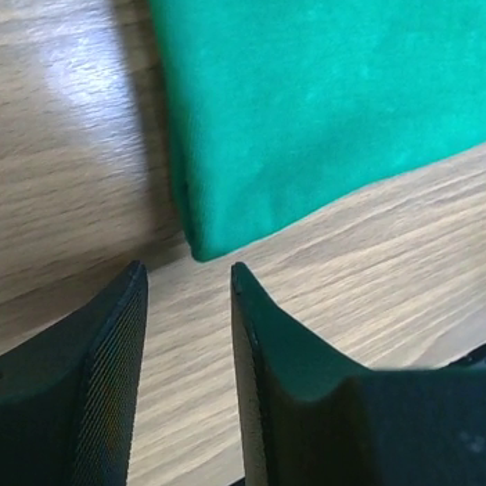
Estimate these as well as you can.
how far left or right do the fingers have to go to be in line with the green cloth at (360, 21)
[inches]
Right: 1.7 inches.
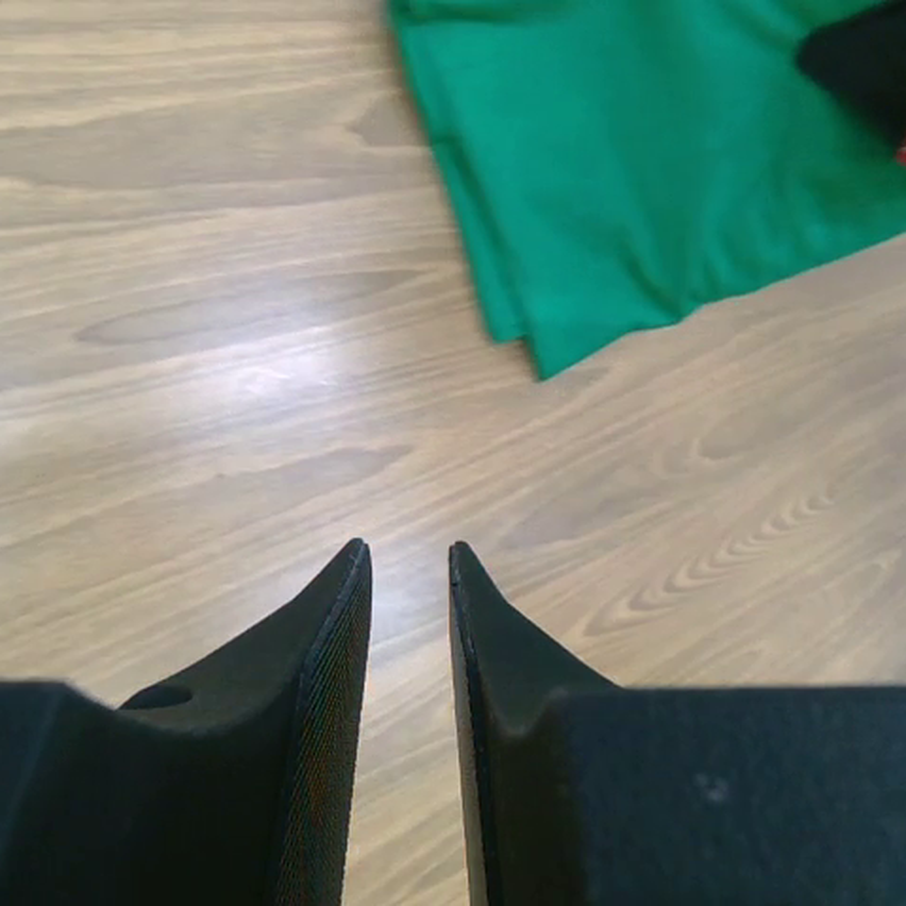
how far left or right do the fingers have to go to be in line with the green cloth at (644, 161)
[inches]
Right: 4.4 inches.
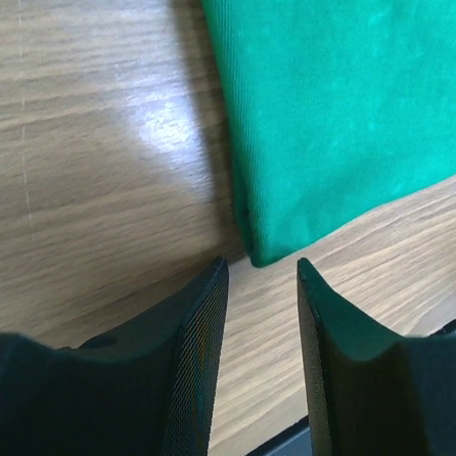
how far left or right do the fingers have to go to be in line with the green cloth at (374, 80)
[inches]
Right: 1.6 inches.
